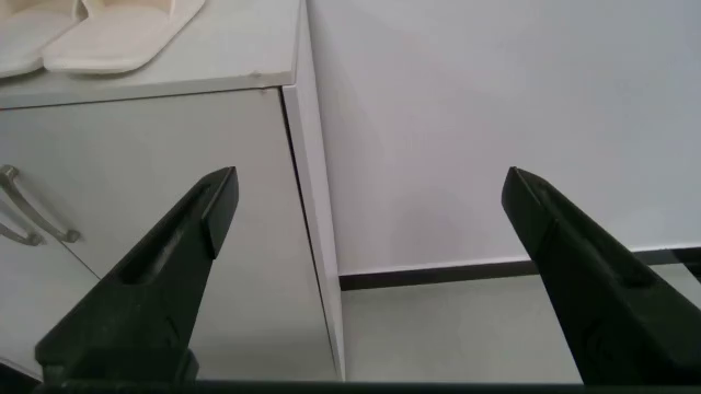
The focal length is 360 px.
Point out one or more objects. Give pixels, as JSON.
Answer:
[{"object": "cream slippers", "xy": [99, 32]}]

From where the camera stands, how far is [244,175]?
30.9 cm

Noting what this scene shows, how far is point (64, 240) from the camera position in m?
0.351

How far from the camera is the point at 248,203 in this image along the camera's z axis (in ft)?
1.092

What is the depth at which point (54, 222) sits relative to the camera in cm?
33.9

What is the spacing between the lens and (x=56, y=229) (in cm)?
34.3
